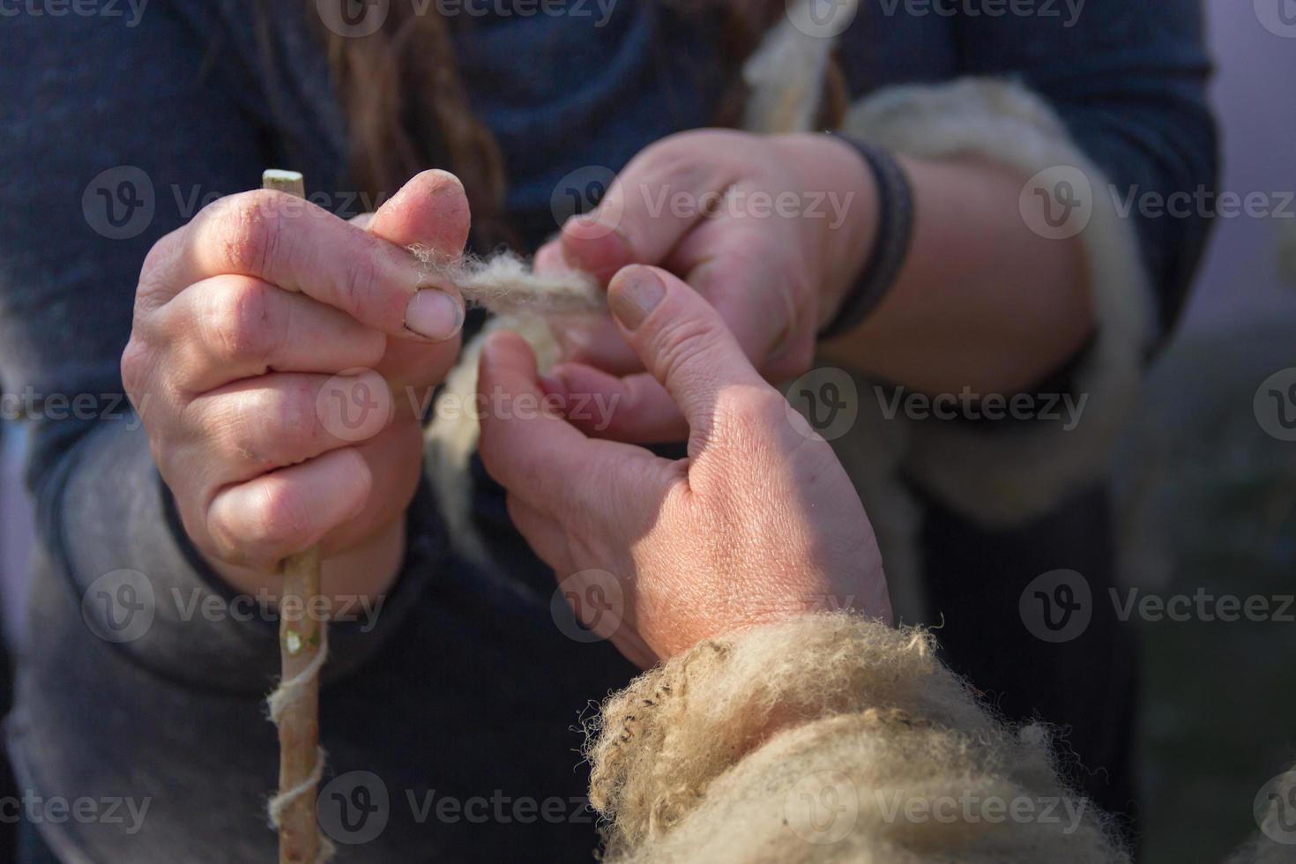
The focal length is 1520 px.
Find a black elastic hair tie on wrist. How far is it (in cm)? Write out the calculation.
Position in the image: (884, 242)
Endpoints: (858, 325), (895, 157)
Size in pixels = √((895 − 858)² + (325 − 157)²) = 172 px
True size ≈ 5.5 cm
Depth = focal length × true size / size in pixels = 1520 × 5.5 / 172 = 48.6 cm
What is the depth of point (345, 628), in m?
0.434
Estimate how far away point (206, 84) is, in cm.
46.0
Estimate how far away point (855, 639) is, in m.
0.339
